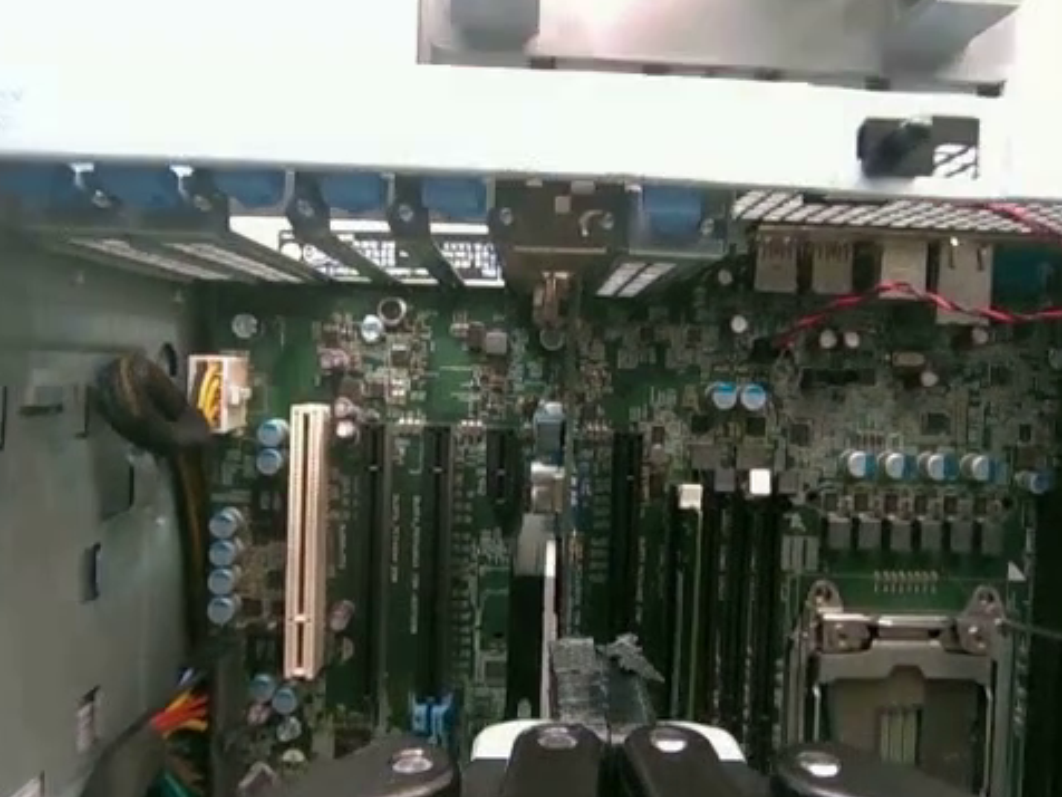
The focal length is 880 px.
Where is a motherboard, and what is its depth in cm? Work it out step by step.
Location: (744, 481)
Edges: (215, 515), (1036, 522)
Size in the image = √((1036 - 215)² + (522 - 515)²) = 821 px
True size ≈ 27.1 cm
Distance from the camera = focal length · true size / size in the image = 880 · 27.1 / 821 = 29.0 cm
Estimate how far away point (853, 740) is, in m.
0.292
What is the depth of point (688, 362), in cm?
28.9
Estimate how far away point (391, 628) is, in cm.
28.9
